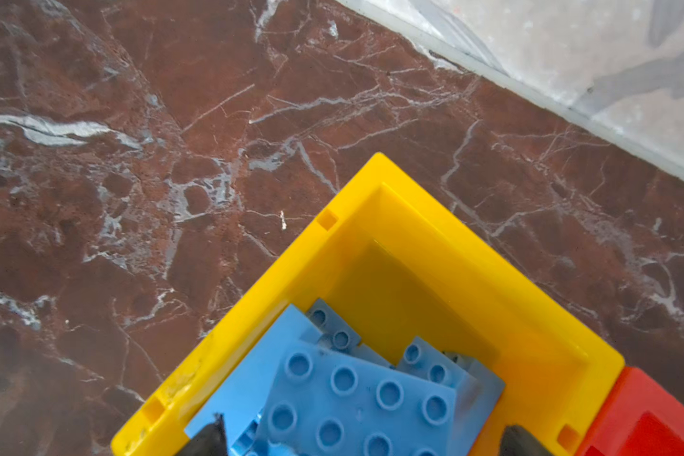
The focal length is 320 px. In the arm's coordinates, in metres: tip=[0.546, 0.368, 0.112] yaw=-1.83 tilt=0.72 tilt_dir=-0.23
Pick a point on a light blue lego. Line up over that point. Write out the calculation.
Light blue lego: at (356, 413)
Spot straight below the gripper: (356, 425)
Error right in the image: about 0.000 m
Error up in the image: about 0.004 m
Image right, in the arm's axes = (cos(yaw), sin(yaw)) = (cos(-1.83), sin(-1.83)) = (-0.256, -0.967)
Image up, in the arm's axes = (-sin(yaw), cos(yaw)) = (0.967, -0.256)
Move = error right * image right + error up * image up = 0.000 * (-0.256, -0.967) + 0.004 * (0.967, -0.256) = (0.004, -0.001) m
Target = tip + move = (0.546, 0.368) + (0.004, -0.001) = (0.550, 0.367) m
Length of the move = sqrt(0.004^2 + (-0.001)^2) = 0.004 m
Lined up before the move (within 0.02 m)? 0.004 < 0.02, so yes
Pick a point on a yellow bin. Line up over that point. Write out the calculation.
Yellow bin: at (394, 262)
Spot straight below the gripper: (356, 425)
Error right in the image: about 0.022 m
Error up in the image: about 0.072 m
Image right, in the arm's axes = (cos(yaw), sin(yaw)) = (cos(-1.83), sin(-1.83)) = (-0.256, -0.967)
Image up, in the arm's axes = (-sin(yaw), cos(yaw)) = (0.967, -0.256)
Move = error right * image right + error up * image up = 0.022 * (-0.256, -0.967) + 0.072 * (0.967, -0.256) = (0.064, -0.040) m
Target = tip + move = (0.546, 0.368) + (0.064, -0.040) = (0.610, 0.328) m
Length of the move = sqrt(0.064^2 + (-0.040)^2) = 0.075 m
Lined up before the move (within 0.02 m)? 0.075 >= 0.02, so no
